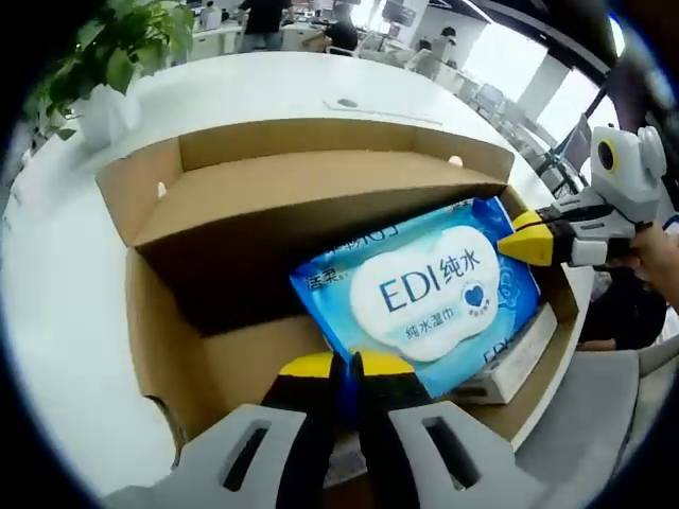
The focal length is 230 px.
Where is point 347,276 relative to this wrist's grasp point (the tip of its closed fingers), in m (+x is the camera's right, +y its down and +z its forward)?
(0.002, -0.037, 0.002)

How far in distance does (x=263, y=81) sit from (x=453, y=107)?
61.7 centimetres

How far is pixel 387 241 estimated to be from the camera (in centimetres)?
13.6

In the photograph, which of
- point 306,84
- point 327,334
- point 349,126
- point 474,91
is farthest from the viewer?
point 474,91

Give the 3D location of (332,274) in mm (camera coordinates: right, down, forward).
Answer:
(-9, 12, 125)

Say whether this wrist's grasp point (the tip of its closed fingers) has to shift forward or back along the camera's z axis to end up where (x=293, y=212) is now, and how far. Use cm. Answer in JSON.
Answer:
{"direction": "back", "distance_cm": 2.6}

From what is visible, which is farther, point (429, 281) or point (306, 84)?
point (306, 84)

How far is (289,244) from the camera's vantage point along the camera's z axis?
0.376ft

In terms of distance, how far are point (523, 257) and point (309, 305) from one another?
157 millimetres

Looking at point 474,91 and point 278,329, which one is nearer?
point 278,329

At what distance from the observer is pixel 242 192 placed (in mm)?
107

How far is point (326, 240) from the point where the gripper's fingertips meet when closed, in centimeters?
5.8

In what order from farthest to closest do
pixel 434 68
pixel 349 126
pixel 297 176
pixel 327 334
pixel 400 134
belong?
pixel 434 68
pixel 400 134
pixel 349 126
pixel 297 176
pixel 327 334

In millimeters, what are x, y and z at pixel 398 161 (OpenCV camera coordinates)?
(48, -85, 195)

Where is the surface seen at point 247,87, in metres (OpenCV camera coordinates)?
(-0.206, -0.340, 0.334)

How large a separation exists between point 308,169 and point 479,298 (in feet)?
0.484

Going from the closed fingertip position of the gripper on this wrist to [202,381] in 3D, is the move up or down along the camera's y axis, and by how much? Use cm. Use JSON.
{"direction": "down", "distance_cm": 2.1}

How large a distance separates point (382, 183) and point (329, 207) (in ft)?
0.119

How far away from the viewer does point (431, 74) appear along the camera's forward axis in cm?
243.5

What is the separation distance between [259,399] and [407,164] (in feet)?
0.718

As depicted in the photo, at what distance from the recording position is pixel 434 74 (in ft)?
8.272

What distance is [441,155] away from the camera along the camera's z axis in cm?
24.9

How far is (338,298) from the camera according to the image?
12.0cm

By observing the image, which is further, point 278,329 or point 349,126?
point 349,126

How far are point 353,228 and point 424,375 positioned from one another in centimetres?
9.8

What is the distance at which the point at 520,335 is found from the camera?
0.422ft

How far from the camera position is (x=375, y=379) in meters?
0.080
